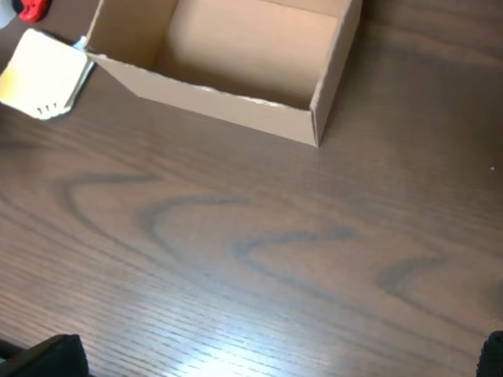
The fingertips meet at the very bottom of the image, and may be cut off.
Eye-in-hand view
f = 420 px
wrist image vertical delta from the tool axis to the box near column 227, row 50 (millimetres; count up as positive) = +47
forward fingertip travel left to the box near column 227, row 50 (millimetres) = 369
the box near column 227, row 50 side relative to gripper (left/right) = left
